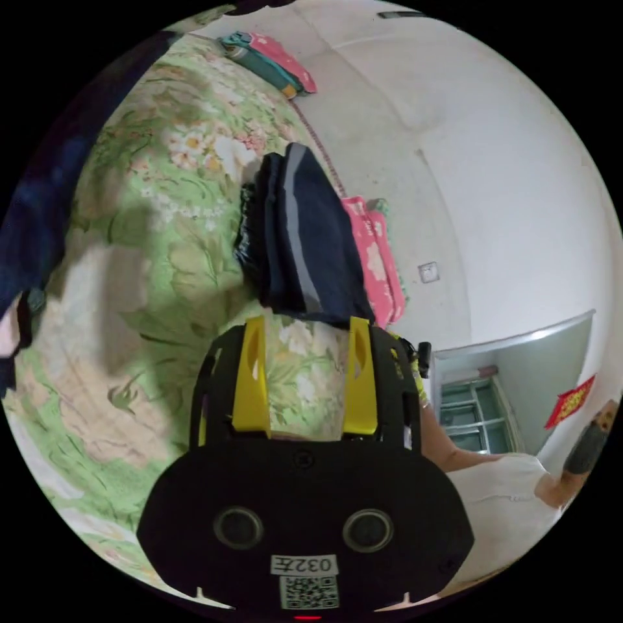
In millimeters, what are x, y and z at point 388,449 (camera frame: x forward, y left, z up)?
(48, -25, -43)

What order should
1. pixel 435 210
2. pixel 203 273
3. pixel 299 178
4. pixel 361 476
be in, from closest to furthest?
pixel 361 476, pixel 203 273, pixel 299 178, pixel 435 210

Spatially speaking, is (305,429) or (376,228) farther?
(376,228)

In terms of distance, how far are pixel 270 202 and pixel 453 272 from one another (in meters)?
0.914

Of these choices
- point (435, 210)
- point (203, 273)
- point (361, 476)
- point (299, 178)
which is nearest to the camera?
point (361, 476)

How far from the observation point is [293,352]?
23.9cm

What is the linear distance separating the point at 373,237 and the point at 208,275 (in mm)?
697

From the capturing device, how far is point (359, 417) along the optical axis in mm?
64

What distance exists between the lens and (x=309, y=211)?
227 mm

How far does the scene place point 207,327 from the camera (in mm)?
146

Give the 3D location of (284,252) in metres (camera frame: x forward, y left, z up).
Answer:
(0.175, 0.029, 0.066)

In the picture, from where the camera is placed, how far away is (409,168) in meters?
0.606

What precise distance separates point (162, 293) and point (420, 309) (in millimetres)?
1008

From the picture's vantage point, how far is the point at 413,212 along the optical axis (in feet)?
2.280

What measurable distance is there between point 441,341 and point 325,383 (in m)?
0.890

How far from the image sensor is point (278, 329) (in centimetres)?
22.3

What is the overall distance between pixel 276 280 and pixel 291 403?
152 mm

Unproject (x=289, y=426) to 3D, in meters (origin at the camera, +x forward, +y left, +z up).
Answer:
(0.203, 0.031, -0.135)

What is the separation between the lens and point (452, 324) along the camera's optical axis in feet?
2.633

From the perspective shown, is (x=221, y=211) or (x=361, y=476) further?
(x=221, y=211)

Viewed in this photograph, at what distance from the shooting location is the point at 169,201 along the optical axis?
12.0 cm

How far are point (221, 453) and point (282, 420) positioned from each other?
0.563 feet

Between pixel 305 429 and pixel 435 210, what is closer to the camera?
pixel 305 429
